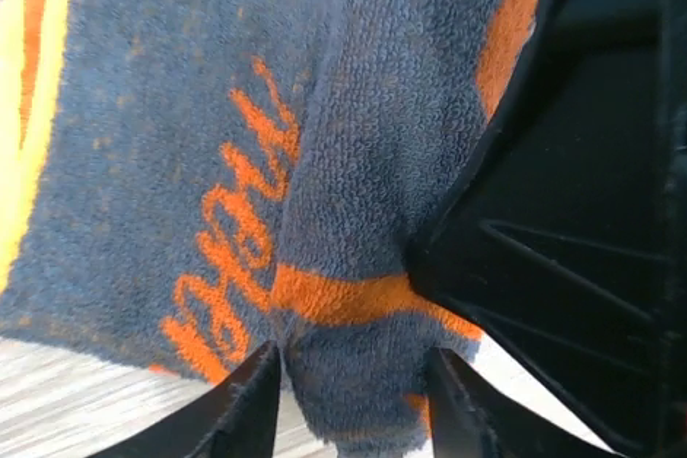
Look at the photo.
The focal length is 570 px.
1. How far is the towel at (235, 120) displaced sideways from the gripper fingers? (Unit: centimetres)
3.6 cm left
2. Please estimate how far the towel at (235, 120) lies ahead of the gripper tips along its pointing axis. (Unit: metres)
0.063 m
